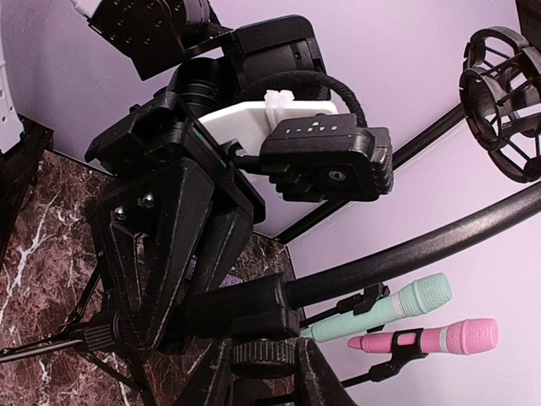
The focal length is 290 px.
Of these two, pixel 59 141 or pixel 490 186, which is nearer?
pixel 59 141

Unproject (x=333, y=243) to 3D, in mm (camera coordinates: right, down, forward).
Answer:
(202, 113, 807)

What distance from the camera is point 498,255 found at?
0.476m

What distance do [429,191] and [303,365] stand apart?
0.710m

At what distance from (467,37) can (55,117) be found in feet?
2.931

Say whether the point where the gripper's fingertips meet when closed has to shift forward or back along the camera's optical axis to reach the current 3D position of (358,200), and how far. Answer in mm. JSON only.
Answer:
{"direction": "forward", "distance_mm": 27}

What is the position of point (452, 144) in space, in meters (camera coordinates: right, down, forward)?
(0.494, -0.155, 0.633)

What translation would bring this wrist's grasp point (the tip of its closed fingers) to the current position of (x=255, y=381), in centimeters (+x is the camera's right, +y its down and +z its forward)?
(-1.4, 29.2, 39.7)

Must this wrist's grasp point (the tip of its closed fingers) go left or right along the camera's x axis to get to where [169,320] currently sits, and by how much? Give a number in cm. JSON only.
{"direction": "left", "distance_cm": 3.8}

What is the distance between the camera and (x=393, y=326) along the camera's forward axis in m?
0.593

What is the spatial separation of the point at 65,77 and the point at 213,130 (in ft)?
1.487

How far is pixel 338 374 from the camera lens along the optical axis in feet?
2.084

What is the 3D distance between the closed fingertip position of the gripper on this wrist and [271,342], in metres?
0.017

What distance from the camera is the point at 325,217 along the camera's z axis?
33.65 inches

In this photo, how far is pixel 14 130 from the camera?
0.245 metres

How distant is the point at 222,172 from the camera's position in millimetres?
141

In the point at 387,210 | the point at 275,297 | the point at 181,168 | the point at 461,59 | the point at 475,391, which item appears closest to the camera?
the point at 275,297

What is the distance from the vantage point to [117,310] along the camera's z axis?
116 millimetres

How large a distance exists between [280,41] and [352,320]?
333 millimetres

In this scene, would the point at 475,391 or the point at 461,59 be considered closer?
the point at 475,391

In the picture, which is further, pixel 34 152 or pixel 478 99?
pixel 34 152

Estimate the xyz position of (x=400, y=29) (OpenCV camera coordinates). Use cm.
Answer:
(26.7, -33.8, 44.8)

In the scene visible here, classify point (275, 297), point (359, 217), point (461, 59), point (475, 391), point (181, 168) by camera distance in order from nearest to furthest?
point (275, 297)
point (181, 168)
point (475, 391)
point (461, 59)
point (359, 217)

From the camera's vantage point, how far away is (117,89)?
44.8cm

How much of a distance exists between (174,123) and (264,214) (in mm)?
86

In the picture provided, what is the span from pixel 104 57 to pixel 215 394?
0.514 m

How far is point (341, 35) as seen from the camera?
451mm
